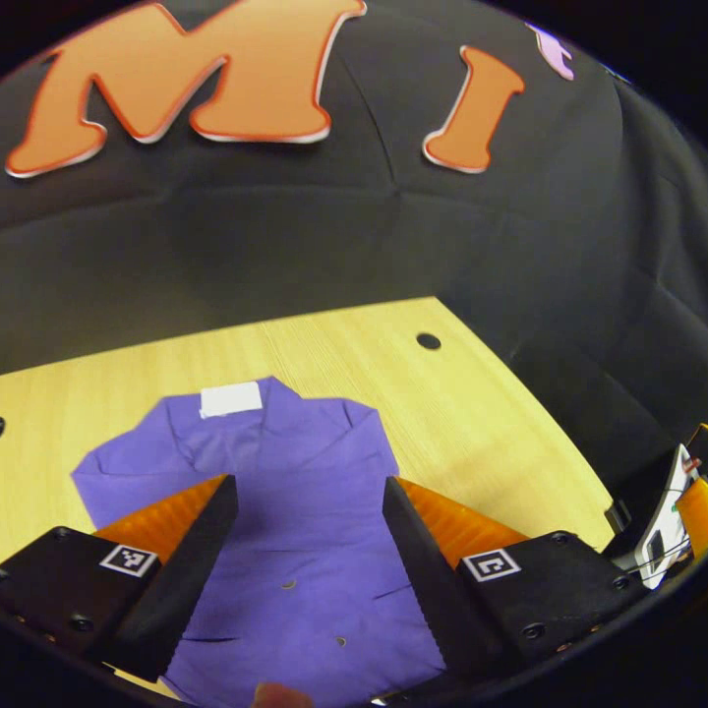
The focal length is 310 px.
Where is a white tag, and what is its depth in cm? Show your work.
Pixel: (223, 399)
Edges: (201, 404), (259, 395)
Span in pixels = sqrt((259 - 201)^2 + (404 - 395)^2) = 59 px
True span: about 9.5 cm
Distance = focal length * true span / span in pixels = 310 * 9.5 / 59 = 49.9 cm
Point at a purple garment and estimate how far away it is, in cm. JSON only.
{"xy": [302, 458], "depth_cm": 41.6}
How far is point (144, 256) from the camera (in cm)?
37.4
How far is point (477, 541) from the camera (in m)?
0.08
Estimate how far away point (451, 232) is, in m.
0.53
